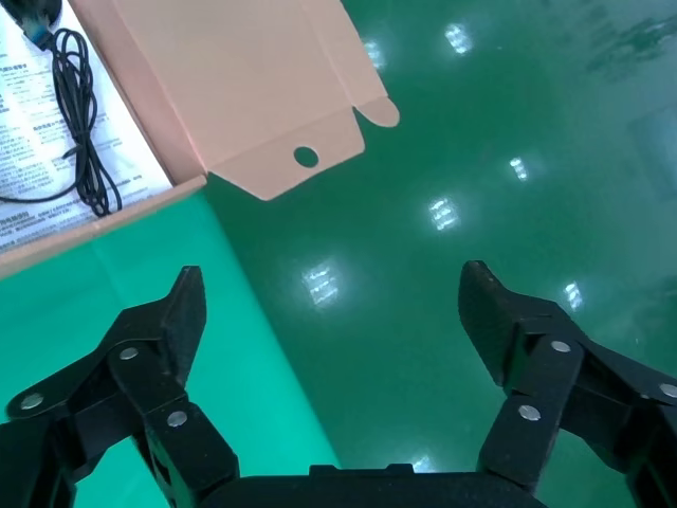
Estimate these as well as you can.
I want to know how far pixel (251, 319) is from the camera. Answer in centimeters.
around 41.7 centimeters
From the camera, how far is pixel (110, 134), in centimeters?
around 36.6 centimeters
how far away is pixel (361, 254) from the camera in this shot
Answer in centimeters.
around 53.2 centimeters
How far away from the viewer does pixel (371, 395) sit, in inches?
around 19.5 inches
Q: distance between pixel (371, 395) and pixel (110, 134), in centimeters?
around 35.7 centimeters
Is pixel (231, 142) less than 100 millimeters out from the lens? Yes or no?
no
